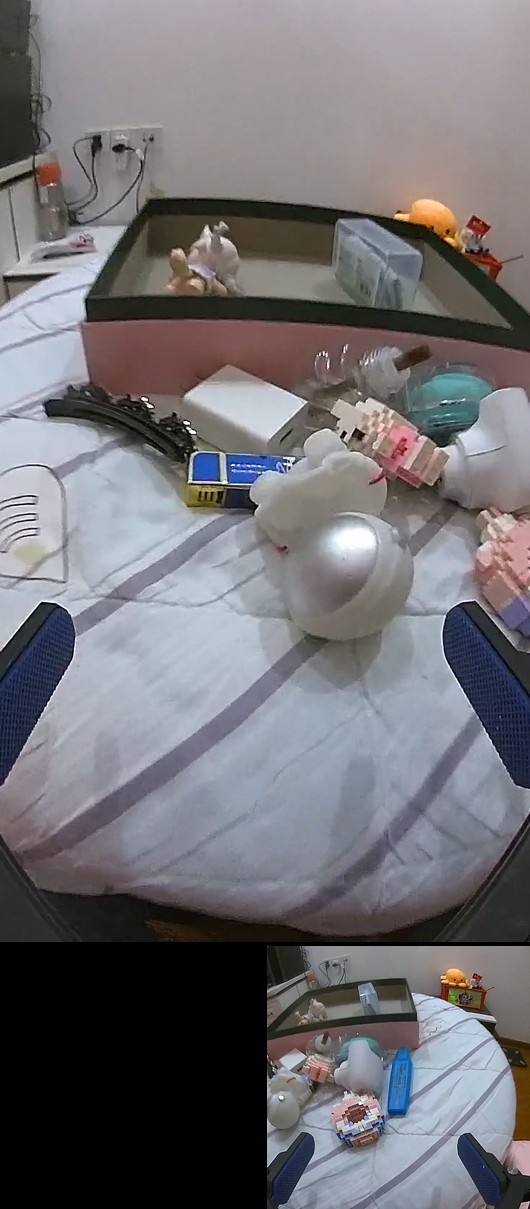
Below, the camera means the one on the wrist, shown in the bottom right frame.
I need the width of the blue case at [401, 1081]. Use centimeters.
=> Looks like 2.5 cm.
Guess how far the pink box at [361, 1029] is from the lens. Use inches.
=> The depth is 9.3 in.
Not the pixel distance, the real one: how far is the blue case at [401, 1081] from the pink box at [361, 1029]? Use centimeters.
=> About 10.0 cm, straight-line.
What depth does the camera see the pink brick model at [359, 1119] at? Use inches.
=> The depth is 6.5 in.
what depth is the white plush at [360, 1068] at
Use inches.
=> The depth is 7.1 in.
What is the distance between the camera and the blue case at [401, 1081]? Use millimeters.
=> Its depth is about 197 mm.
